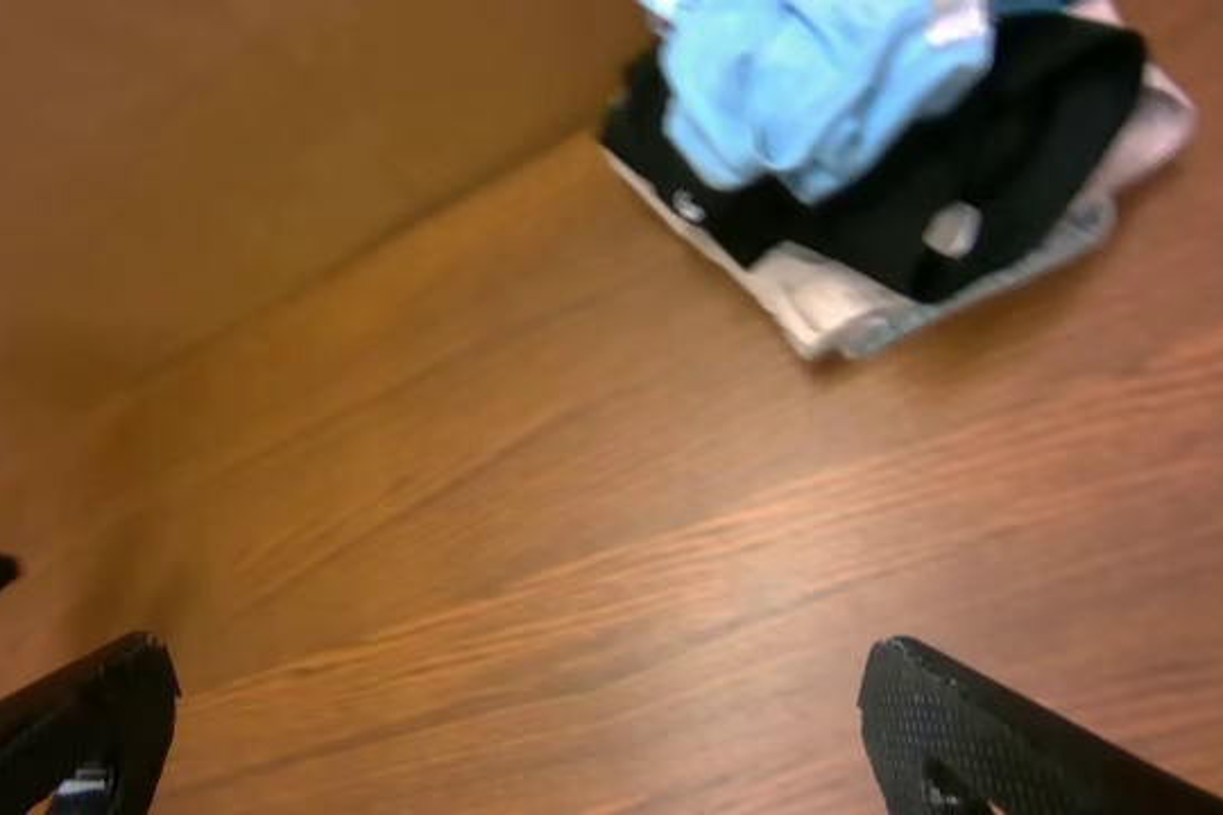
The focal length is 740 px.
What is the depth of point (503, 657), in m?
0.559
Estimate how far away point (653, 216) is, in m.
0.622
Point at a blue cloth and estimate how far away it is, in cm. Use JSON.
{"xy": [807, 78], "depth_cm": 37.9}
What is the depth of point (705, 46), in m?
0.418
